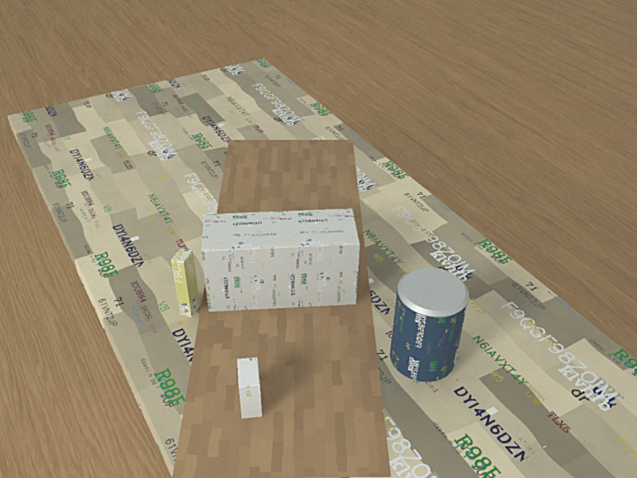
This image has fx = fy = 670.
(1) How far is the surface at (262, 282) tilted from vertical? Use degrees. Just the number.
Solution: 0
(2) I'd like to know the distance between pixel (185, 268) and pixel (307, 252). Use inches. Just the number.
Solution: 5.5
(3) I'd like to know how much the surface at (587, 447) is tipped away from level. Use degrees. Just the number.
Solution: 0
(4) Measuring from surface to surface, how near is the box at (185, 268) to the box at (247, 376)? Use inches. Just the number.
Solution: 5.1
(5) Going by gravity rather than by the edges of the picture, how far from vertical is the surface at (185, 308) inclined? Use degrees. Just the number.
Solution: 0
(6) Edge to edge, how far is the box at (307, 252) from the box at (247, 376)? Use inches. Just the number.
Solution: 4.8
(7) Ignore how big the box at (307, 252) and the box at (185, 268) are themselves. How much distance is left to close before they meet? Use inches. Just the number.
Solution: 0.5
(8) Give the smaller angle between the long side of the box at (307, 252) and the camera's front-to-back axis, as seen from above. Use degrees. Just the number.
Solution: 85
